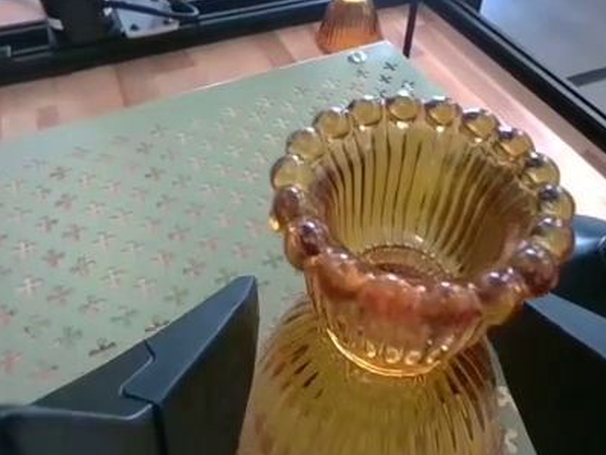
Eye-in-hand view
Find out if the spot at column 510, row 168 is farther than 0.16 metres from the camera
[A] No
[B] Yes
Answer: A
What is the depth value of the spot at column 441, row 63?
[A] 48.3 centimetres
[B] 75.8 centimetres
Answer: A
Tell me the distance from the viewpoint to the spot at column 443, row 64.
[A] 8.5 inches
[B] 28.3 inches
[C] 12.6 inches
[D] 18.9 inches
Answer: D
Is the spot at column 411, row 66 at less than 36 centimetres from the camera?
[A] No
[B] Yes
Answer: B
